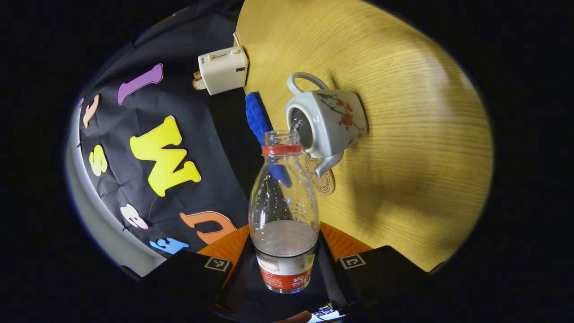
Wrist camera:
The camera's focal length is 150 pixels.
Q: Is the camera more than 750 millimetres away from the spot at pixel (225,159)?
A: Nope.
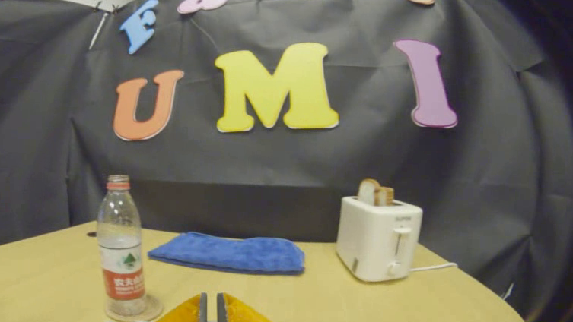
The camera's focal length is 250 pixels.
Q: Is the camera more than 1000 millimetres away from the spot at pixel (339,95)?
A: Nope.
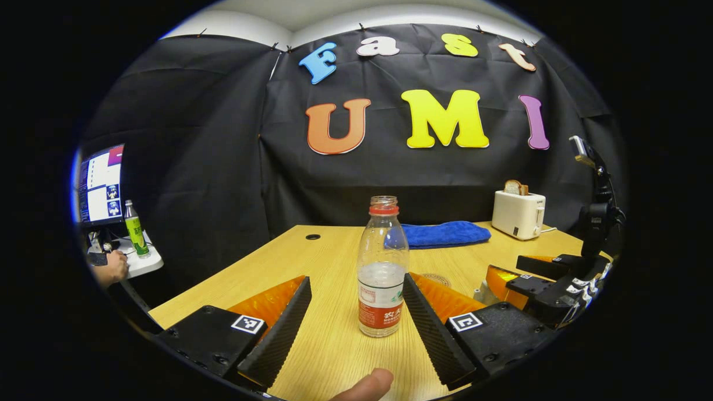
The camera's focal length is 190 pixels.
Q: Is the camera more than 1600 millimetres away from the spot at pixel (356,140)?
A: Nope.
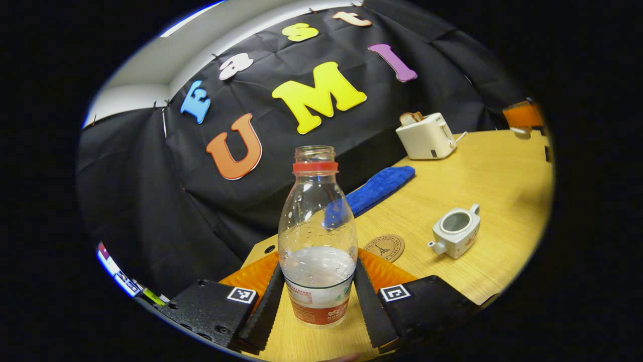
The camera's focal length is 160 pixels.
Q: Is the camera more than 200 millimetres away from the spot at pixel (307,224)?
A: Nope.
